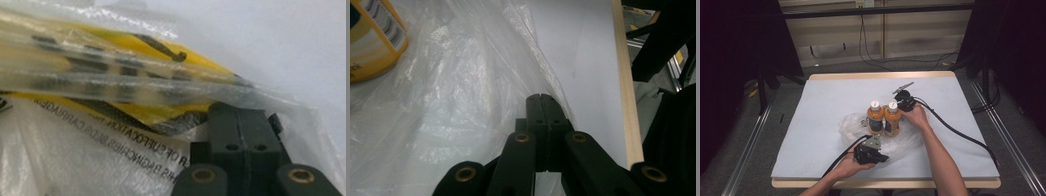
Query: Not the pixel distance, the real one: how far is the spot at pixel x=270, y=30 from the spot at pixel x=234, y=104?
Result: 0.049m
Query: How long would a straight line from the spot at pixel x=250, y=175 to the spot at pixel x=160, y=118 be?
Result: 0.033m
Query: Compare the depth of the spot at pixel x=263, y=192 and the spot at pixel x=226, y=27; which is closer to the camera?
Result: The spot at pixel x=263, y=192
Query: Estimate how far from the lens the spot at pixel x=270, y=30 is.
Result: 0.128m
Query: For the spot at pixel x=234, y=104 and the spot at pixel x=250, y=175, which is farther from the camera?
Result: The spot at pixel x=234, y=104
